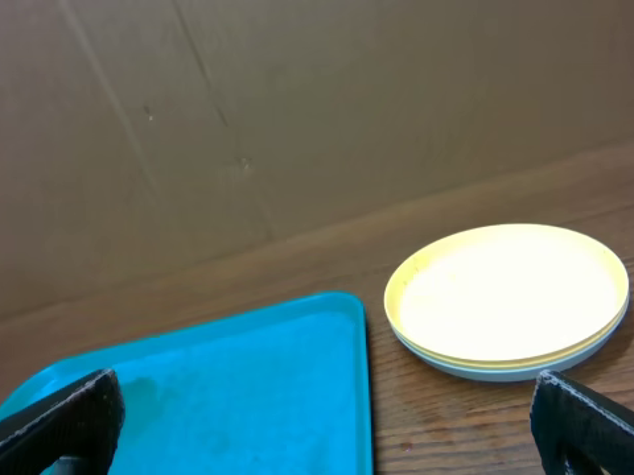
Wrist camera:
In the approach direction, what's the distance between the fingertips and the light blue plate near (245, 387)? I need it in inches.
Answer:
Around 8.5 in forward.
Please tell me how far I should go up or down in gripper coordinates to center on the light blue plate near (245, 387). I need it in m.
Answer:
It's 0.209 m down in the gripper's frame.
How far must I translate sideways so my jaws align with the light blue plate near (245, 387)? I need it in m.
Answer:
Around 0.072 m to the left.
